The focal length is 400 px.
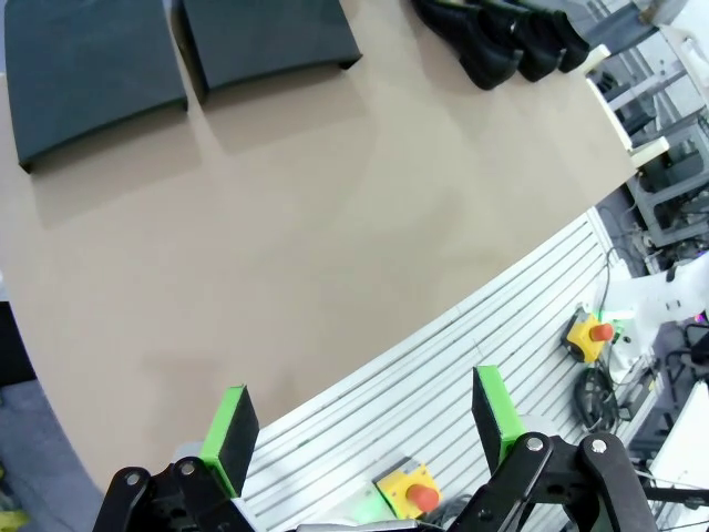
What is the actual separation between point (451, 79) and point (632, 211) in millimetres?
2259

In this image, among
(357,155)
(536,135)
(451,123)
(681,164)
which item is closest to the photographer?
(357,155)

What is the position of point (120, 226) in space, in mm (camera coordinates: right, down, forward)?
(-270, -53, 405)

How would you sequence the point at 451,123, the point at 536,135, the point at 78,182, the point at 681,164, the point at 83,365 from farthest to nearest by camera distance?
the point at 681,164 > the point at 536,135 > the point at 451,123 > the point at 78,182 > the point at 83,365

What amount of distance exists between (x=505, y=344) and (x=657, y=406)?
2.18m

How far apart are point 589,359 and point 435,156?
20.85 inches

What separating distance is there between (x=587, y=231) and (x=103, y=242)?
979mm

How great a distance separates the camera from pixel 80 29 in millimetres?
331

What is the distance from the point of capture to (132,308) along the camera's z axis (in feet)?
1.29

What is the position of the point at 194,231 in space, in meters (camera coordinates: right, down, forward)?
(-0.185, -0.048, 0.435)

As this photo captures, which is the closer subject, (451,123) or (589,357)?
(451,123)

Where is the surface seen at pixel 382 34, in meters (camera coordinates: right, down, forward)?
(0.045, -0.399, 0.595)

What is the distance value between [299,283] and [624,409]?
823mm

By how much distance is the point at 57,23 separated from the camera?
0.32m

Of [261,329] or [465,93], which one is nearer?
[261,329]

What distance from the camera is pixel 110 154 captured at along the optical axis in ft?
1.35

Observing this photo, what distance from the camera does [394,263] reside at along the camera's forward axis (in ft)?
1.69

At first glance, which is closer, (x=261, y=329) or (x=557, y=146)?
(x=261, y=329)

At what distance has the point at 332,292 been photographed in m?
0.48

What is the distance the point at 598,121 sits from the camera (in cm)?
77.9

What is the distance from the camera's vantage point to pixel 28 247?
1.174 ft

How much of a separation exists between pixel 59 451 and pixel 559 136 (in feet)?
5.23

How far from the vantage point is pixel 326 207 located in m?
0.50
